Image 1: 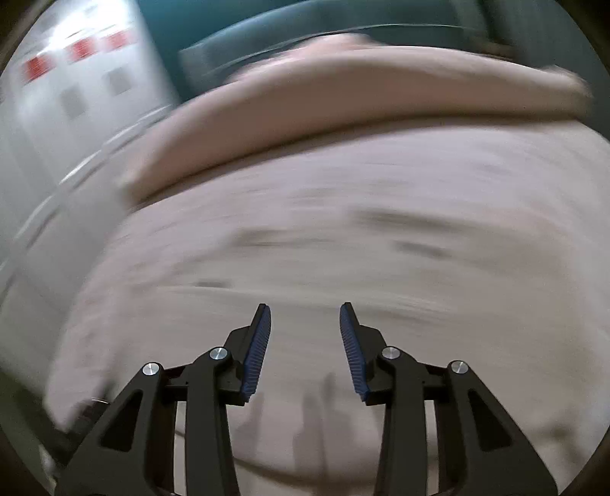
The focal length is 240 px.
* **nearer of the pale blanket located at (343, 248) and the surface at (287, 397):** surface at (287, 397)
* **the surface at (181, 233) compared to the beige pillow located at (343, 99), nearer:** surface at (181, 233)
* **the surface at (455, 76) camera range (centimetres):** 33.8
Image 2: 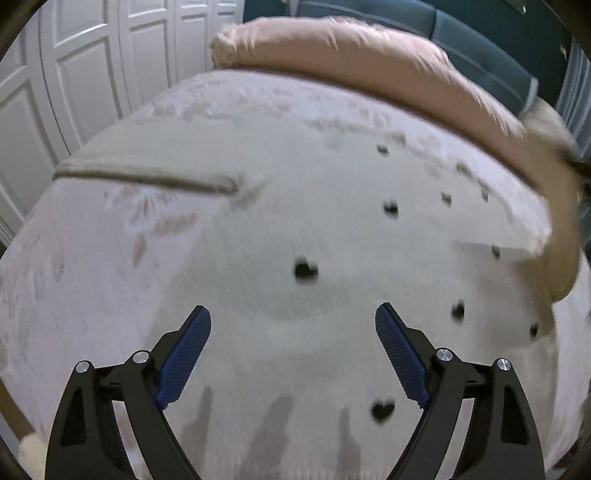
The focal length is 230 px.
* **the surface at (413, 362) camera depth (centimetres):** 6.7
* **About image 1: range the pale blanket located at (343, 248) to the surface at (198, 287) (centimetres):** 17.5
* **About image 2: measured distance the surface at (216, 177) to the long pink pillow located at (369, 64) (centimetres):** 57.0
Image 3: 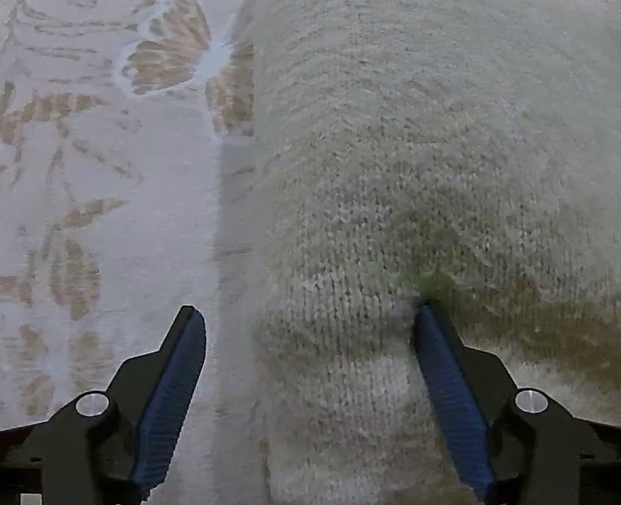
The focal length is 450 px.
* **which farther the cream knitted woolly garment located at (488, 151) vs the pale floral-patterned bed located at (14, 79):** pale floral-patterned bed
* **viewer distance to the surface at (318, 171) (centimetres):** 11.8
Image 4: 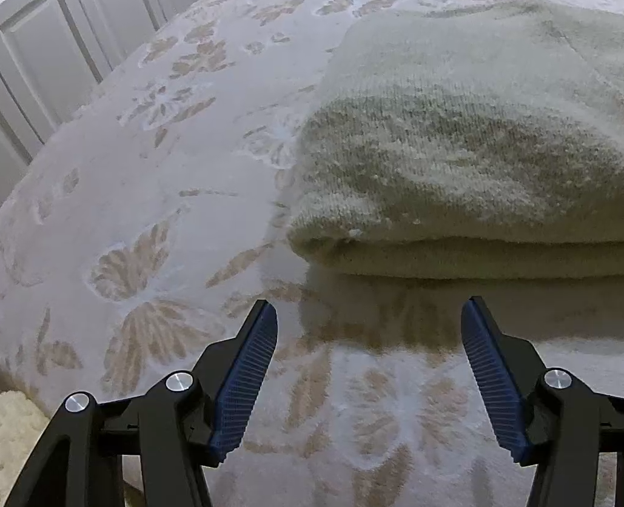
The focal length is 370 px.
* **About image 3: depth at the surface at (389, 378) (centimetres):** 11.0
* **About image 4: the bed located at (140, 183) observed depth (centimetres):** 28.6
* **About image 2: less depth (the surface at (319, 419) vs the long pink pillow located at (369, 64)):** surface at (319, 419)
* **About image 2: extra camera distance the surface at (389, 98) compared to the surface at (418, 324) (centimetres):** 38.4
